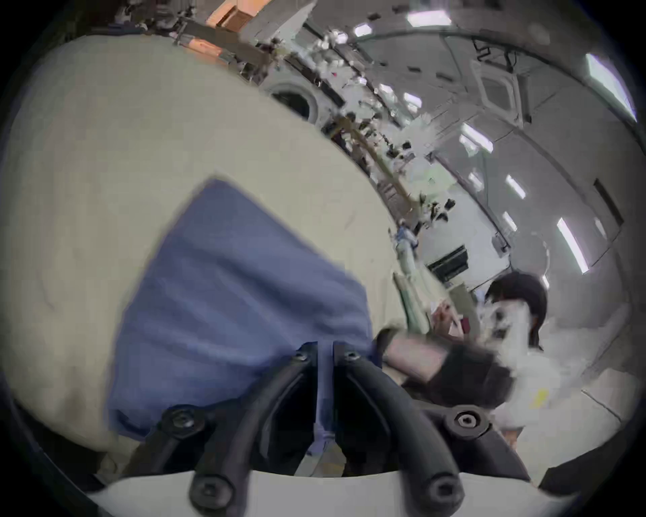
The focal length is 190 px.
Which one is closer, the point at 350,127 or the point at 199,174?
the point at 199,174

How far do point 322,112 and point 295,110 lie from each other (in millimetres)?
210

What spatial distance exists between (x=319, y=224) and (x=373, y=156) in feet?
5.148

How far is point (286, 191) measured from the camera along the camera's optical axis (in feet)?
1.118

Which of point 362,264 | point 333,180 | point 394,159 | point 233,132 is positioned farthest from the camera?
point 394,159

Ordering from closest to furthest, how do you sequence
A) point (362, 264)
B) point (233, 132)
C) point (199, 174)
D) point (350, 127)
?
point (199, 174)
point (233, 132)
point (362, 264)
point (350, 127)

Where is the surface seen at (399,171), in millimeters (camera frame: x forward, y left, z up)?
(4292, -1931, 2233)

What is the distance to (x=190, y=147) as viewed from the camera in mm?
194

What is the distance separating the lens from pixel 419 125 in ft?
16.595

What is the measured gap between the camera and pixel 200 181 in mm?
188

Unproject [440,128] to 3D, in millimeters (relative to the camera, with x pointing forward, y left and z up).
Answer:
(4865, -4118, 4609)

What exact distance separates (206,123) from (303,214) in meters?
0.255

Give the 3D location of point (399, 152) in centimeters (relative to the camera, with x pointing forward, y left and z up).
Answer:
(379.4, -176.1, 246.8)

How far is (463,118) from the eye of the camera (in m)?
4.328

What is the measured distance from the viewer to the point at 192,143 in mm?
199

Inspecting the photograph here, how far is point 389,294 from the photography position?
47.3 centimetres

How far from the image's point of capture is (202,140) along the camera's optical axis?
0.715 ft

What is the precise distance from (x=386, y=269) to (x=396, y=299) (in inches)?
3.95

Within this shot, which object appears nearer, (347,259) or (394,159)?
(347,259)

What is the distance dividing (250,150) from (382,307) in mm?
430

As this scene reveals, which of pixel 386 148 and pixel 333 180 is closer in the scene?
pixel 333 180

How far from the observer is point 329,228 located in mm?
398

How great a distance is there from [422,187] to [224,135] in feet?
18.354
